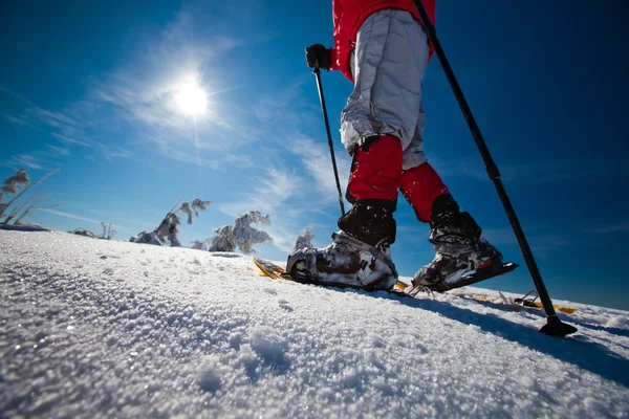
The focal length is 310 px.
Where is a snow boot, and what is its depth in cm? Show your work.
Position in the image: (351, 252)
Opposite edges: (296, 280), (394, 232)
Apparent size = √((394 - 296)² + (280 - 232)²) = 109 px
Real size ≈ 28.3 cm
Distance = focal length · real size / apparent size = 310 · 28.3 / 109 = 80.5 cm
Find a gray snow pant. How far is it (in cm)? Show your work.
Position in the image: (387, 85)
Opposite edges: (391, 9), (404, 169)
Apparent size = √((404 - 391)² + (169 - 9)²) = 161 px
Real size ≈ 43.9 cm
Distance = focal length · real size / apparent size = 310 · 43.9 / 161 = 84.5 cm
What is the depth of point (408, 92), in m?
0.841
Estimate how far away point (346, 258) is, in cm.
79.3
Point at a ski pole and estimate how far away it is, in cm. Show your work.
Position in the image: (329, 136)
Opposite edges: (316, 65), (343, 215)
Apparent size = √((343 - 316)² + (215 - 65)²) = 152 px
Real size ≈ 80.5 cm
Distance = focal length · real size / apparent size = 310 · 80.5 / 152 = 164.2 cm
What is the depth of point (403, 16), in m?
0.880
